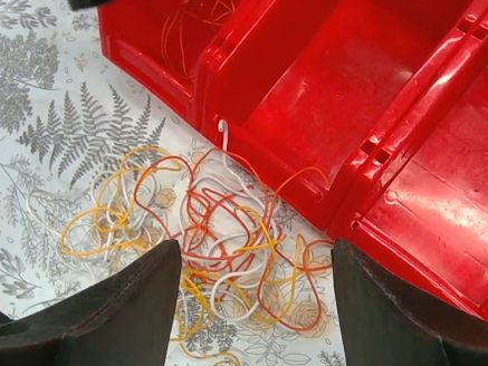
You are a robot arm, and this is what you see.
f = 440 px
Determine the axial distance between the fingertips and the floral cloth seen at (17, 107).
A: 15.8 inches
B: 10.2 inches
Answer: B: 10.2 inches
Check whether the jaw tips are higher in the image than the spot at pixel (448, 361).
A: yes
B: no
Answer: A: yes
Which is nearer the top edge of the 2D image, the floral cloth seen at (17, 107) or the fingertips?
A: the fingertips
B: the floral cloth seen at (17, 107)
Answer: B: the floral cloth seen at (17, 107)
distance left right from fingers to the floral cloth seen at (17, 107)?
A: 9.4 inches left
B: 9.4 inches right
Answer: A: 9.4 inches left
